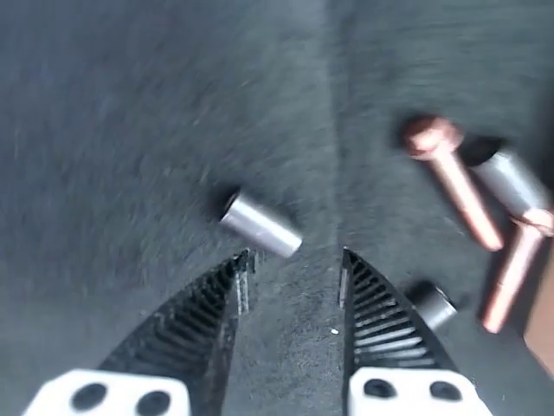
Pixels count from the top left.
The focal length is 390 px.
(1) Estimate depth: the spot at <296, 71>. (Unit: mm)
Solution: 157 mm
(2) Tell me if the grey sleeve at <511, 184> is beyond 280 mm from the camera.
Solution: No
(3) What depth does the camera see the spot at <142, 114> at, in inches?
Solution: 6.3 in
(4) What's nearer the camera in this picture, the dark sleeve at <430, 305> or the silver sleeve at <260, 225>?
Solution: The silver sleeve
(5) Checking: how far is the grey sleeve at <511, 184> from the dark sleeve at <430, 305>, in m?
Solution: 0.069 m
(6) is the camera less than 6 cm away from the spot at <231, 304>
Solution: No
